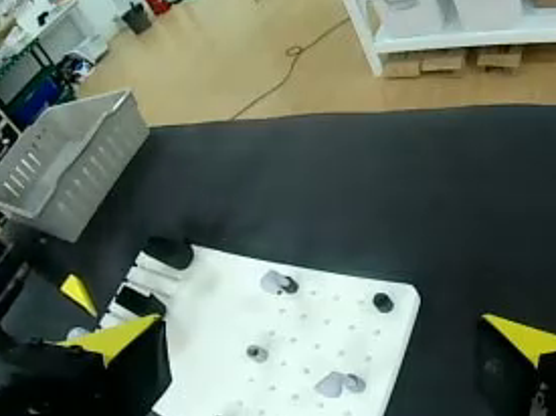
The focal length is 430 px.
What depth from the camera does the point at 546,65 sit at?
134.5 cm

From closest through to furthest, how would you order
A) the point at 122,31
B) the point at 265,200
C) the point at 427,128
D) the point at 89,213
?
the point at 427,128 < the point at 265,200 < the point at 89,213 < the point at 122,31

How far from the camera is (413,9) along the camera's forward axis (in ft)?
4.737

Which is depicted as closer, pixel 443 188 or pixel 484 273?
pixel 484 273

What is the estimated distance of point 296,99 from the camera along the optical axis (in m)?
1.956

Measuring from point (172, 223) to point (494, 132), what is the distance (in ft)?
1.136

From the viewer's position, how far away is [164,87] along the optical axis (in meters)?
2.800

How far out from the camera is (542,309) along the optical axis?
0.232 meters

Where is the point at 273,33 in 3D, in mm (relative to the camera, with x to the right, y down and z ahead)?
(-46, -1106, 2564)

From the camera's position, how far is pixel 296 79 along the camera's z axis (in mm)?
2077

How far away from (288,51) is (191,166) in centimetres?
196.9

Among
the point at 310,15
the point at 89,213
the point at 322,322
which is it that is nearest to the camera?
the point at 322,322

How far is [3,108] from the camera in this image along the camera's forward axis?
3.225 meters

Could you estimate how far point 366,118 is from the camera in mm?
434

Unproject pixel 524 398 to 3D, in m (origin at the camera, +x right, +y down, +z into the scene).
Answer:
(0.050, 0.042, 0.074)

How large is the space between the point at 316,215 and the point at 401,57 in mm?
1585

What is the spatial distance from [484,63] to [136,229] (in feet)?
4.892

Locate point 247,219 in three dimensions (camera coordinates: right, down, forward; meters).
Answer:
(-0.030, 0.011, 0.420)

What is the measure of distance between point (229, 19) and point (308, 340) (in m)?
3.242

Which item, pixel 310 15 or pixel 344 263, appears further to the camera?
pixel 310 15

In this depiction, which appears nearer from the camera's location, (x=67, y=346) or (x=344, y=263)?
(x=67, y=346)

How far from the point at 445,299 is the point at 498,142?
153 millimetres

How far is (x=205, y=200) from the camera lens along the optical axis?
18.49 inches
